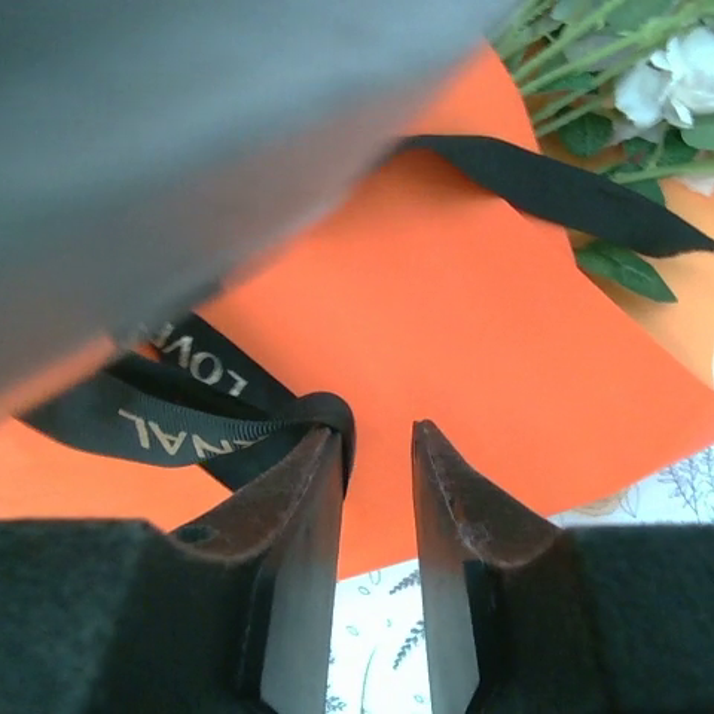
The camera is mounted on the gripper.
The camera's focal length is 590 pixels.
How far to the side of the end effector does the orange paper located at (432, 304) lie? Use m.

Right: 0.020m.

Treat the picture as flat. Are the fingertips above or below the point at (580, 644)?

Above.

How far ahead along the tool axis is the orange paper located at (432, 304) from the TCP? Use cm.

8.0cm.

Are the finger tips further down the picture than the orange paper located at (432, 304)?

Yes.

